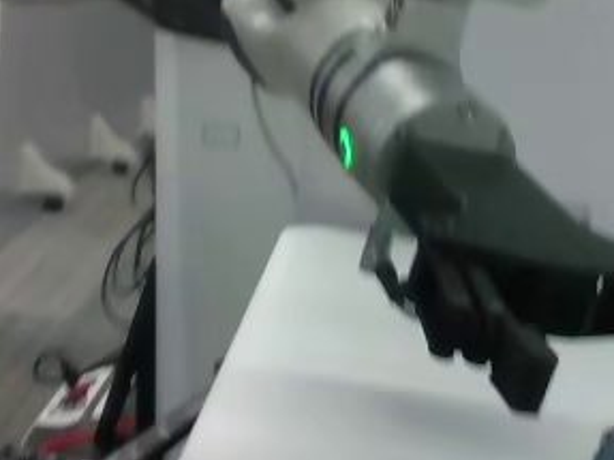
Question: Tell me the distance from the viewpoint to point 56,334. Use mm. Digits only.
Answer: 2836

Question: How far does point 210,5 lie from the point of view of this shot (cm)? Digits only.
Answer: 187.7

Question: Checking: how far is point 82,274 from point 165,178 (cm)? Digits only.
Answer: 139.2

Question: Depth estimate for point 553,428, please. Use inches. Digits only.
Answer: 24.9

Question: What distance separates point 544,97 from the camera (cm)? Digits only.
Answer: 86.8

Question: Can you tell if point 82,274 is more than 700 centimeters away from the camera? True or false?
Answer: False.

